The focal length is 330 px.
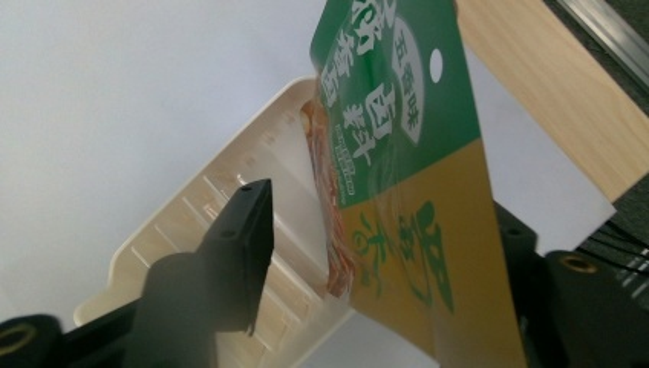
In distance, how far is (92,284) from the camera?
0.305 m

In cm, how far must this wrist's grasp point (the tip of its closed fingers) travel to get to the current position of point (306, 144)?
18.7

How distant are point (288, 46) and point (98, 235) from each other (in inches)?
9.66

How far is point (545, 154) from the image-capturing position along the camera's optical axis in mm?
293

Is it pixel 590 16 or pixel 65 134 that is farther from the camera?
pixel 590 16

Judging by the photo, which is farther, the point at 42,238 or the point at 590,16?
the point at 590,16

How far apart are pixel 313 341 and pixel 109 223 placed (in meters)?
0.213

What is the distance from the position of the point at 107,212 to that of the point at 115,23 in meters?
0.174

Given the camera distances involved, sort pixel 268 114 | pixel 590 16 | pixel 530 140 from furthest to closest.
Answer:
pixel 590 16 > pixel 530 140 > pixel 268 114

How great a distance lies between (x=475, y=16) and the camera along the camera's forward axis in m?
0.315

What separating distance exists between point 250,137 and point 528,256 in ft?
0.784

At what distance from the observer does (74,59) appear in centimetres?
30.6

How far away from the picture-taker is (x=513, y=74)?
0.315 metres

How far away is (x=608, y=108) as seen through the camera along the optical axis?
31.8 cm

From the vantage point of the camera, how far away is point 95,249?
0.305 meters

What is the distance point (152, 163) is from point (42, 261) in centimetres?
13.9

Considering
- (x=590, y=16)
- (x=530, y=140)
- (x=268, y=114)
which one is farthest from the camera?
(x=590, y=16)

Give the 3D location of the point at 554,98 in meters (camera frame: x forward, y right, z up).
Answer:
(0.316, 0.221, 0.081)

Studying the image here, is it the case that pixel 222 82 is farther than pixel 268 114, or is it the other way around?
pixel 222 82

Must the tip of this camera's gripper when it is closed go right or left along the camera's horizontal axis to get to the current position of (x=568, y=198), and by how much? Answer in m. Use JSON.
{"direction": "right", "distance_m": 0.208}

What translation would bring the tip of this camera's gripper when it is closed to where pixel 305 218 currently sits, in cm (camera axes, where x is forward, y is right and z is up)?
(18.0, -2.5, -2.4)

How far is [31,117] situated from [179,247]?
0.191m

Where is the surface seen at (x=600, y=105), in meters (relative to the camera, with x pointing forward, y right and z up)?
(0.318, 0.266, 0.076)

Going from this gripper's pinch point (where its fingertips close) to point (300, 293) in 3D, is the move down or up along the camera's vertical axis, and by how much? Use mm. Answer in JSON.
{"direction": "down", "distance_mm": 90}

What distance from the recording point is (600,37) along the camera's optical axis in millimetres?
1062

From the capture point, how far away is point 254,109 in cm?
30.0

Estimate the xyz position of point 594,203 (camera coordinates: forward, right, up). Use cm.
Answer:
(29.2, 23.9, -1.7)
